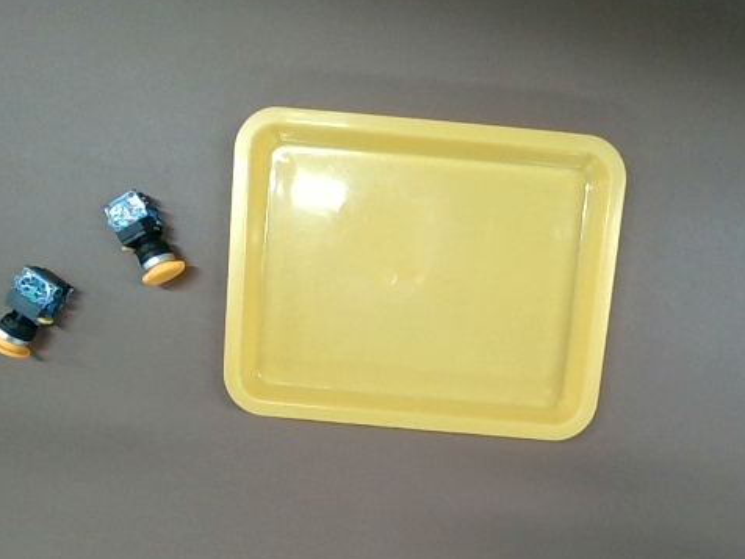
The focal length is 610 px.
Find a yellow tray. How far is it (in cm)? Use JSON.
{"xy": [423, 273], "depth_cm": 55.1}
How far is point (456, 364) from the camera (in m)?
0.563
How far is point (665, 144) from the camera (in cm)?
53.5
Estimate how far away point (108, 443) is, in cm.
57.7
